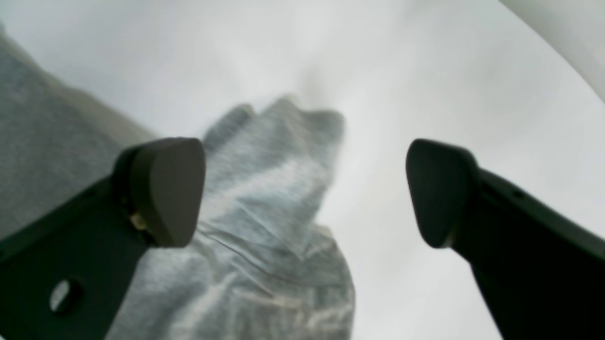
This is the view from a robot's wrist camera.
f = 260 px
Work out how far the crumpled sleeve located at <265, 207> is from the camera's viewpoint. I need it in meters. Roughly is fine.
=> Around 0.24m
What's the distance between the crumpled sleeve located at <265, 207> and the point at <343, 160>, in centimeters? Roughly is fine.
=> Around 9cm
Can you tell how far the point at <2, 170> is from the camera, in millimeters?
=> Around 227mm
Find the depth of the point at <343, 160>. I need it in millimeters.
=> Around 248mm
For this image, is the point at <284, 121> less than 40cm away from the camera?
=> Yes
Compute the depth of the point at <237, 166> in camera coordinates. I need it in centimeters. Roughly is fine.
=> Around 24cm
